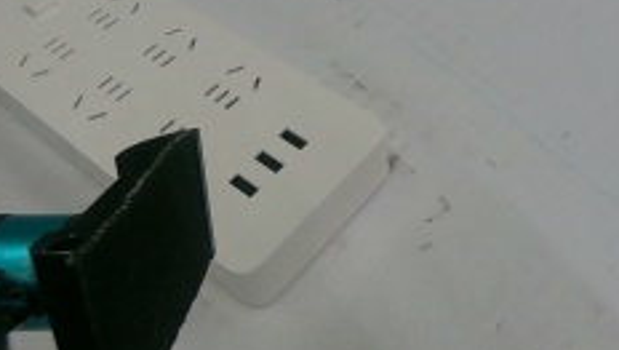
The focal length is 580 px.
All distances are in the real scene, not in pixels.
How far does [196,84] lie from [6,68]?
0.297ft

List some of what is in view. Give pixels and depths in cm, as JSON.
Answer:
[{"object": "strip", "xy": [169, 102], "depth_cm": 25.6}]

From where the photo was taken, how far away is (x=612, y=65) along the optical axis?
0.276 metres

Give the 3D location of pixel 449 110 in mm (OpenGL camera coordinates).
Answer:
(67, 30, -271)

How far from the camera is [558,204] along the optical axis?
235 millimetres

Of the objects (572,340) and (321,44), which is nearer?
(572,340)

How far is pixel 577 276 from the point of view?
21.5 cm

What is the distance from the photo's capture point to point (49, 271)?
7.4 cm

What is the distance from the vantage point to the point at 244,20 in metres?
0.327

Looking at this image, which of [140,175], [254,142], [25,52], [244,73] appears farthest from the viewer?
[25,52]

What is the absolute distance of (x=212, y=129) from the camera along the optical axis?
0.799 feet

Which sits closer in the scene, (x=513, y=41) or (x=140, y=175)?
(x=140, y=175)

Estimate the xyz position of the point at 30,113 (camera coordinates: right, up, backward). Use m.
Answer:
(-0.120, 0.026, -0.269)

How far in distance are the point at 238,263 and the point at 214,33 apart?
0.398 ft

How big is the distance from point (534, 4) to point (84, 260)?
0.297m

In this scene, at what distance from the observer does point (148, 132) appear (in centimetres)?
24.7

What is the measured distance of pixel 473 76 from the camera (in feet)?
0.928

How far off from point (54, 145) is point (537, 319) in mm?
222
